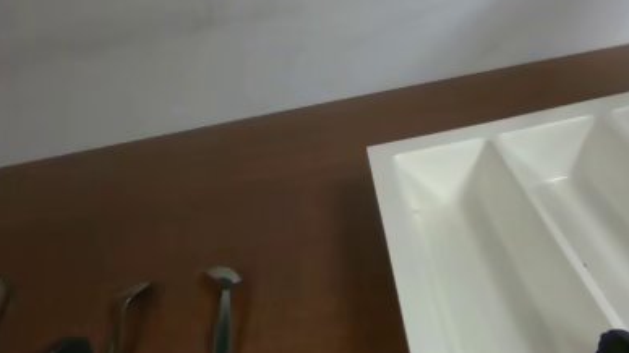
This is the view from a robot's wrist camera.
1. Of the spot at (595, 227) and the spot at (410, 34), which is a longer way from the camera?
The spot at (410, 34)
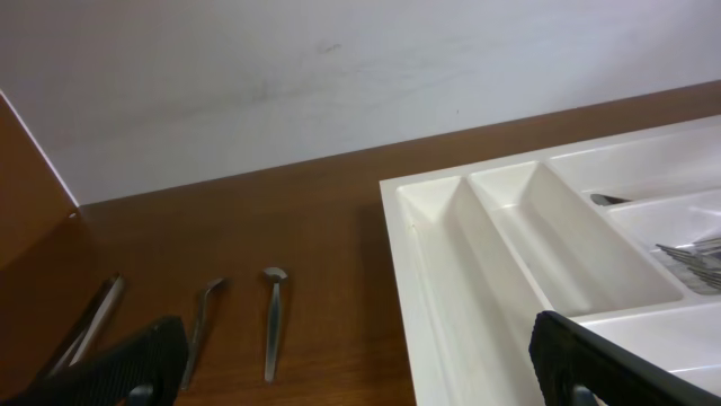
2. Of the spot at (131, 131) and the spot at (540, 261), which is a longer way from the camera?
The spot at (131, 131)
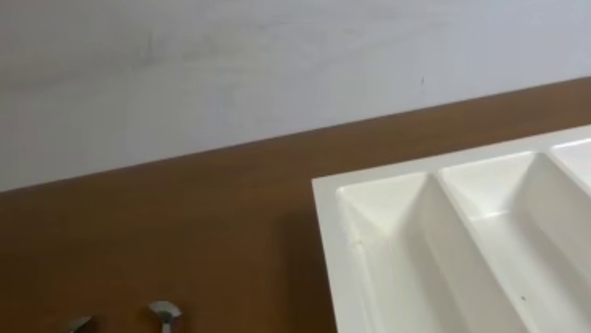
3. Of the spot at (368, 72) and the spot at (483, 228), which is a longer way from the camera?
The spot at (368, 72)
